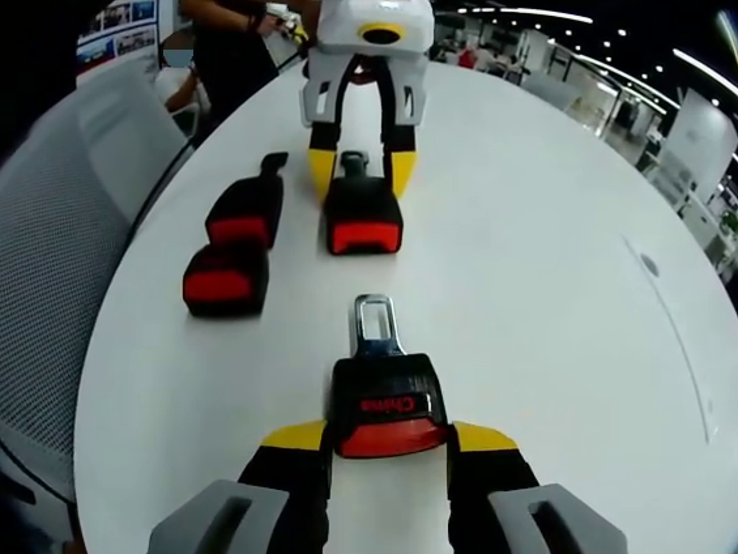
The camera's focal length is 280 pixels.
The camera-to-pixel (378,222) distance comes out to 17.6 centimetres.
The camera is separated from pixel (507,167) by 31.5 centimetres.
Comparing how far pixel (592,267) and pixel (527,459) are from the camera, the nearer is pixel (527,459).
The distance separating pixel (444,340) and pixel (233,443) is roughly 13.4 centimetres.
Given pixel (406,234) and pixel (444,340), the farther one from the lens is pixel (406,234).
